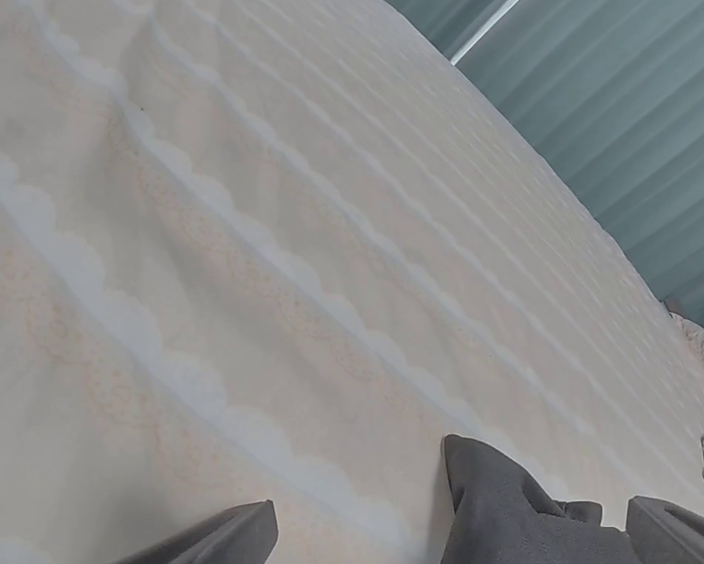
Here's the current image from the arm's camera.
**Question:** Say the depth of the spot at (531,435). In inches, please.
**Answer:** around 8.3 inches

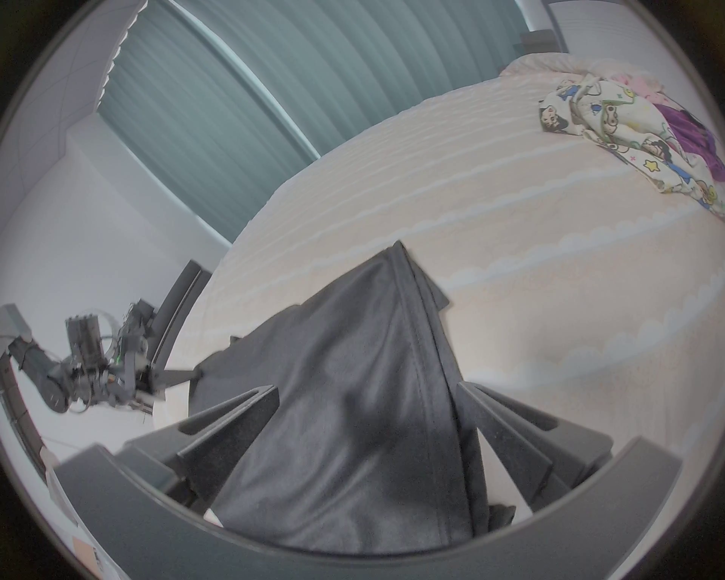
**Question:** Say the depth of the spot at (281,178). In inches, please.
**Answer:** around 56.4 inches

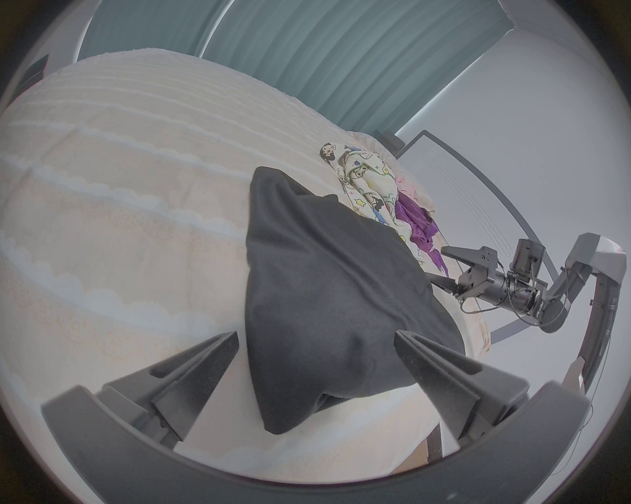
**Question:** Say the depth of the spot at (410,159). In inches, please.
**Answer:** around 44.1 inches

